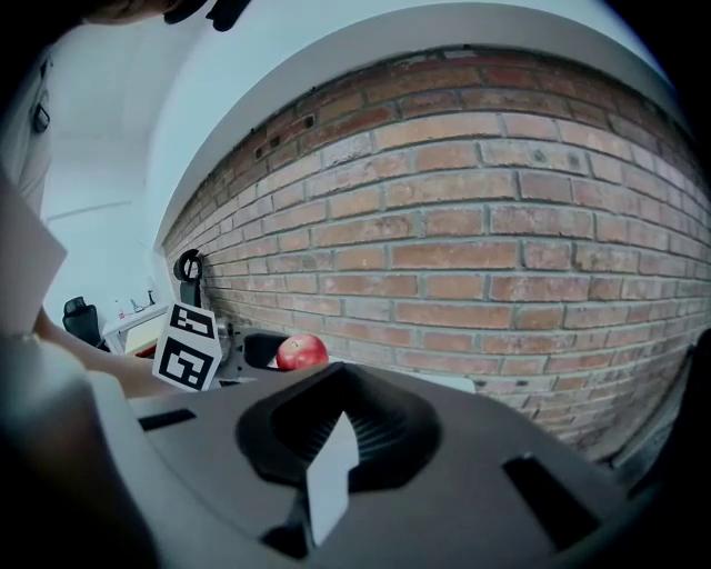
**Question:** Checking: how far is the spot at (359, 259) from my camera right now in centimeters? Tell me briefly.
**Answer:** Roughly 34.5 cm from the viewpoint.

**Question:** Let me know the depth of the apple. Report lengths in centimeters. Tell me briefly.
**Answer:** 22.1 cm from the camera.

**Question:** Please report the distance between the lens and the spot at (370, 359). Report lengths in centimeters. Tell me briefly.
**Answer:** Estimated at 40.3 cm.

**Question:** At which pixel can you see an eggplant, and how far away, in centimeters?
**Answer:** I can't find the eggplant in this picture.

